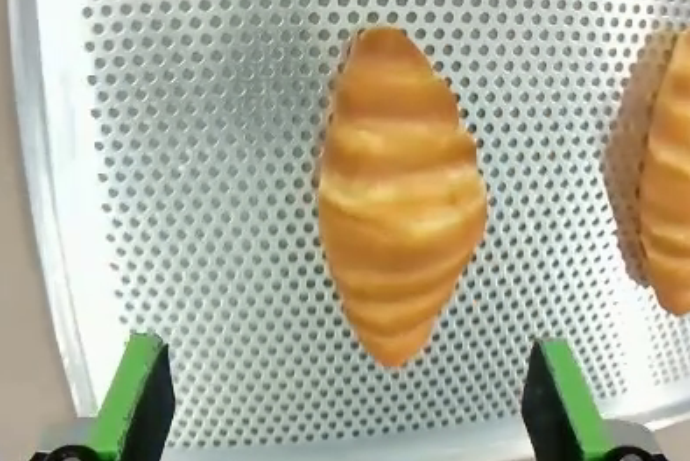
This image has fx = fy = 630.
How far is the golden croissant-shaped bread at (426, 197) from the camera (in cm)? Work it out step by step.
Actual span ≈ 6.6 cm
Opposite edges: (319, 197), (485, 197)
Span in the image = 485 − 319 = 166 px
Depth = focal length × actual span / span in the image = 630 × 6.6 / 166 = 25.0 cm
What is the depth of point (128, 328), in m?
0.283
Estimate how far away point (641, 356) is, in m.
0.333
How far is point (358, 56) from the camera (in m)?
0.240
